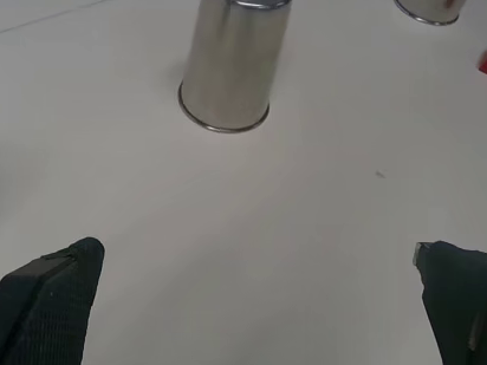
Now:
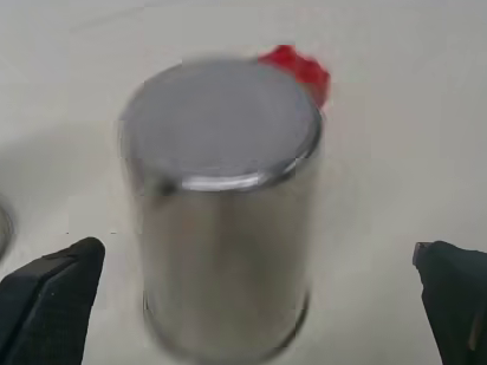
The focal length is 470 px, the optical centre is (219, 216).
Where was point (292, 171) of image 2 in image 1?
moved
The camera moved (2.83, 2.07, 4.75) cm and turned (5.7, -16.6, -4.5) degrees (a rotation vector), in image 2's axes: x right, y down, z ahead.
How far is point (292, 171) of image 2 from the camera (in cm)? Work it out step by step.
In image 1: it moved, so can't triangulate
Estimated depth: about 9.8 cm
